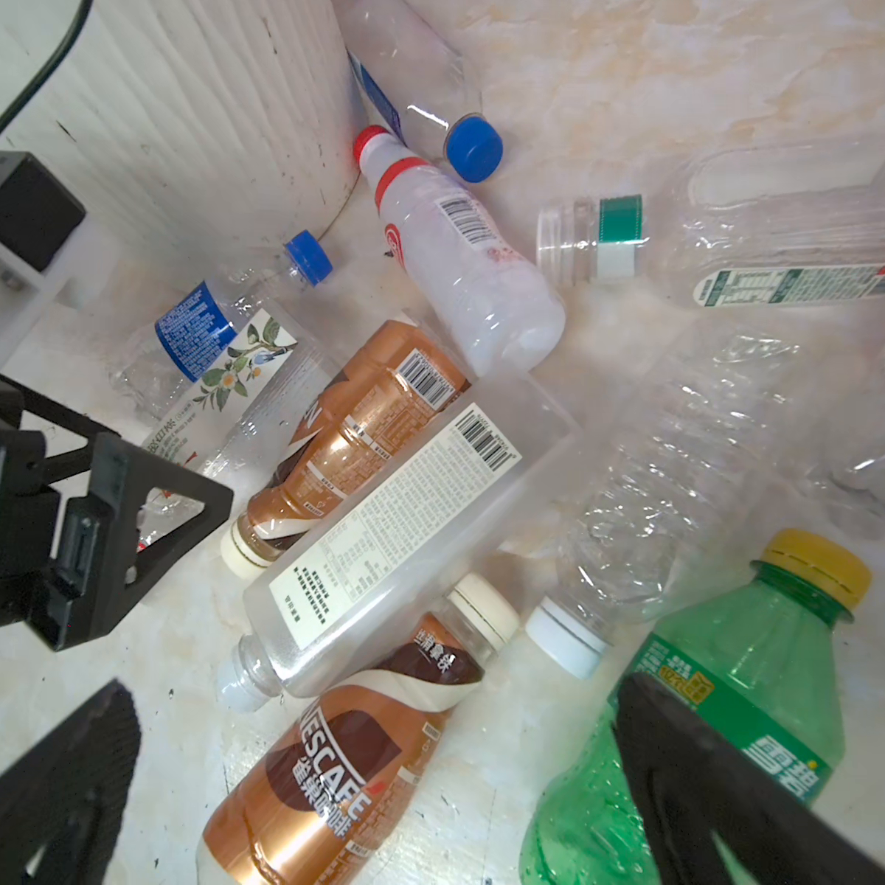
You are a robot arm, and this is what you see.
Should I advise someone starting from the bottle seen at (495, 305) to search to the right in the image for the blue label seen at (196, 330)?
Answer:
No
If this camera image were flipped horizontally twice, which side of the blue label seen at (196, 330) would the bottle seen at (495, 305) be on: left or right?
Answer:
Right
